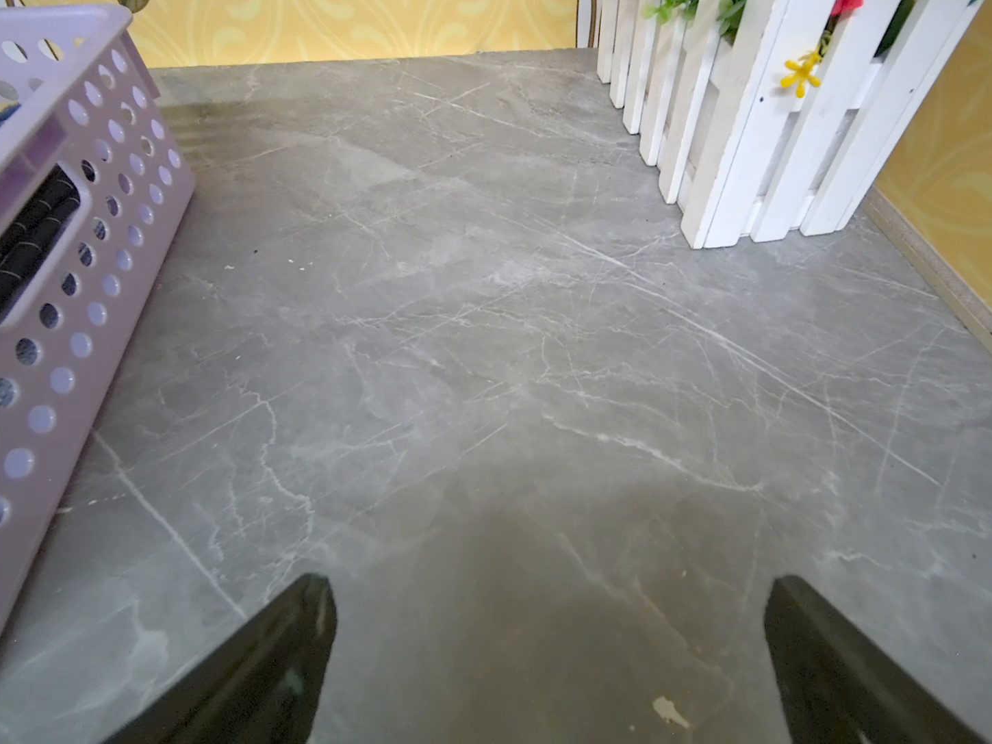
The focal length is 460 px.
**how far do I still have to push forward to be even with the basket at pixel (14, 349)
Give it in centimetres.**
Approximately 6.1 centimeters.

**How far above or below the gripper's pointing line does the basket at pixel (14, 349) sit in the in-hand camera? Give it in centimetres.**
Up: 2.1 centimeters.

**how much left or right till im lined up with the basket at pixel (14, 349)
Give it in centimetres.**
Left: 16.2 centimeters.

